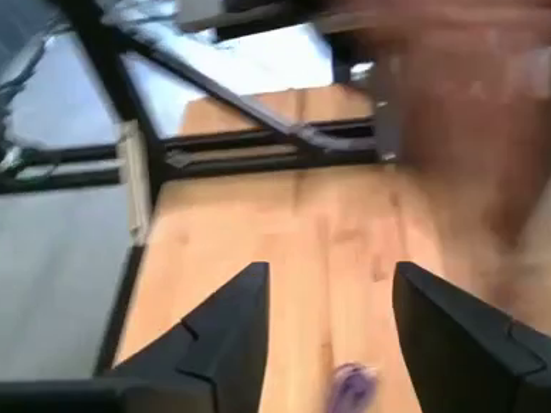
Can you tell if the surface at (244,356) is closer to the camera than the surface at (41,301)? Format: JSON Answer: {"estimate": true}
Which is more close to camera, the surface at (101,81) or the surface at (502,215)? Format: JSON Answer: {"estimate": "surface at (502,215)"}
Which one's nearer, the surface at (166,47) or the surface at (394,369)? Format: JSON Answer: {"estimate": "surface at (394,369)"}
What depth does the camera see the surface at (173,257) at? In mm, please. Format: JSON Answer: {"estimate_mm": 569}
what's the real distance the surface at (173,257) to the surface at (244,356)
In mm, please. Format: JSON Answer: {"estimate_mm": 509}
